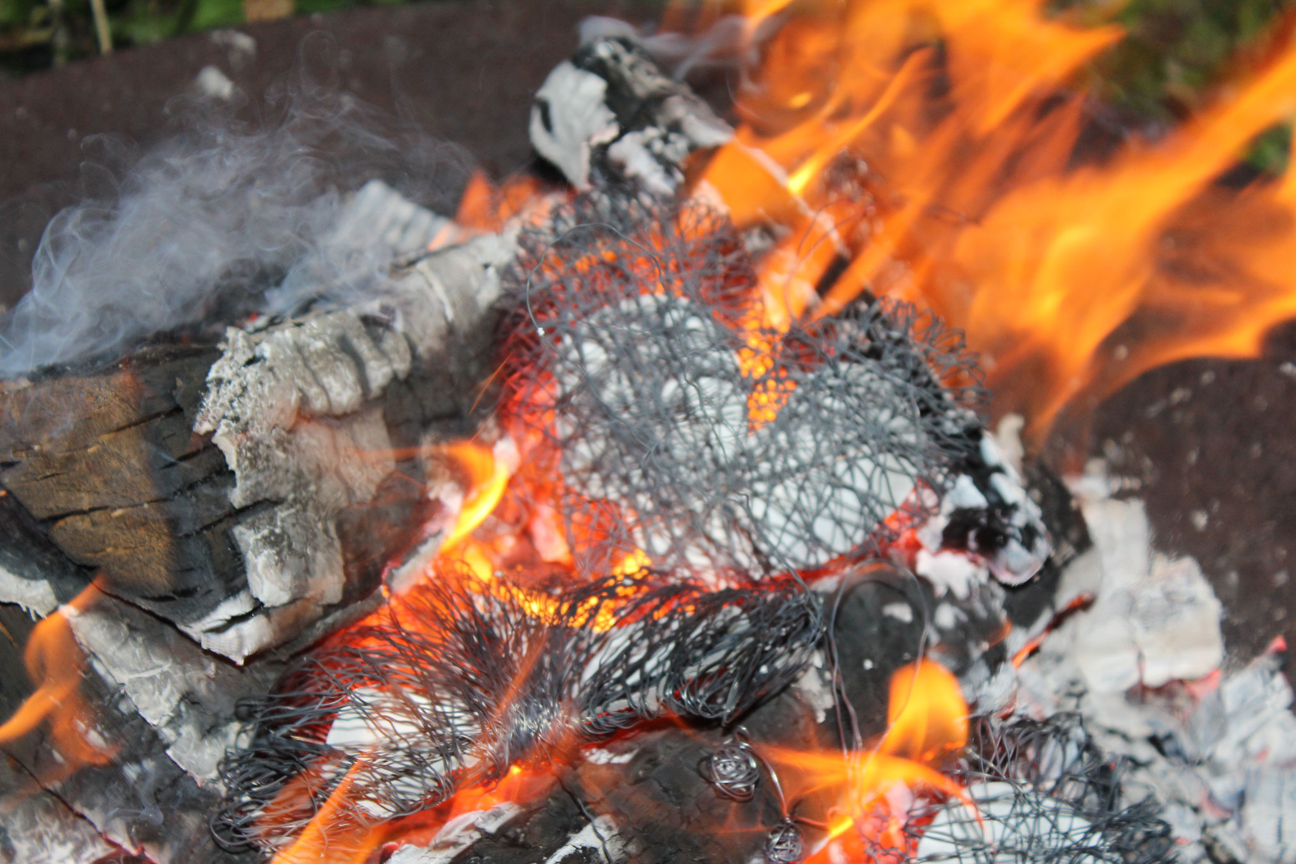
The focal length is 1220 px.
- Can you tell if the ash-covered bark at pixel (621, 121) is closer to the camera than the tangled metal wire at pixel (498, 692)? Write 1 for yes and 0 for no.
- 0
- Find the distance between the spot at (850, 566) and the camera. Reply in plain English.
- Looks like 17.9in.
- is the camera less than 40in away from the spot at (255, 595)
Write 1 for yes and 0 for no.
- 1
- Is the spot at (533, 470) out past 29in from the camera? Write 1 for yes and 0 for no.
- 0
- What distance is the spot at (1213, 203) from the camera at? Reply in plain English.
- Looks like 21.1in.
